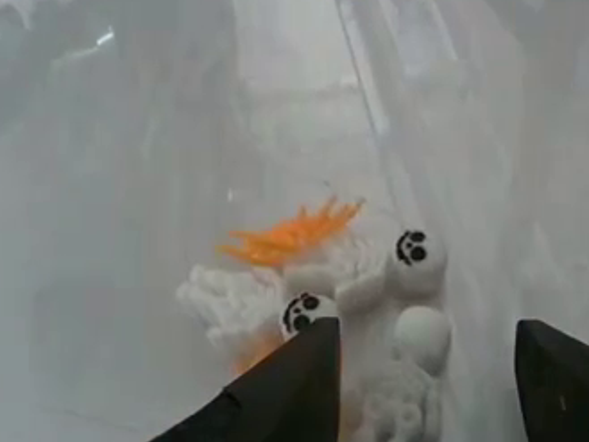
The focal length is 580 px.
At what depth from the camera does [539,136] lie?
151mm

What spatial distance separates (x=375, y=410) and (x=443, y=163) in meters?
0.072

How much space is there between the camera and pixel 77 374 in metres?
0.126

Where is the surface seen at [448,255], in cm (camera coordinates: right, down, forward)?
(3.6, 0.8, 13.0)

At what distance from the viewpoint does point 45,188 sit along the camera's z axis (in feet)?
0.539

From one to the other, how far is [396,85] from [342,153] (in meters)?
0.033

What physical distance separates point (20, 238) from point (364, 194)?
0.282ft

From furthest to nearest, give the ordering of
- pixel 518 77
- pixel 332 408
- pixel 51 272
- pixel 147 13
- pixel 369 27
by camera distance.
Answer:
pixel 147 13, pixel 369 27, pixel 518 77, pixel 51 272, pixel 332 408

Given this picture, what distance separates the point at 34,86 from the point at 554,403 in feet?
0.586

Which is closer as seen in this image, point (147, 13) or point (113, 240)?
point (113, 240)

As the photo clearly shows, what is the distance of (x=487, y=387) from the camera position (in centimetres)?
10.8

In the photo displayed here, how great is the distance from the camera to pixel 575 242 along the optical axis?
0.416 feet

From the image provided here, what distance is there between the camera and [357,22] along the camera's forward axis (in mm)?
197

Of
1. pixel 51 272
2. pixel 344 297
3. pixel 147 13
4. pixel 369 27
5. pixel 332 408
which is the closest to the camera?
pixel 332 408

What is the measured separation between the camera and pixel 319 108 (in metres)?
0.170

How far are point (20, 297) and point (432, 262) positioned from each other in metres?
0.094

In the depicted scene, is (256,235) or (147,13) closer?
(256,235)

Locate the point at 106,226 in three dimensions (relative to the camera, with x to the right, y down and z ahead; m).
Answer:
(-0.046, 0.002, 0.152)

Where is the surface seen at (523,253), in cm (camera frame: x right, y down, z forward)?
(5.3, 0.7, 12.7)

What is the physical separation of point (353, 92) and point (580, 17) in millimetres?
83

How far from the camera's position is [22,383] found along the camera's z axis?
0.414 feet

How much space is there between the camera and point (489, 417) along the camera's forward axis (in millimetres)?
105

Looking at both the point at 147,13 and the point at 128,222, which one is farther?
the point at 147,13
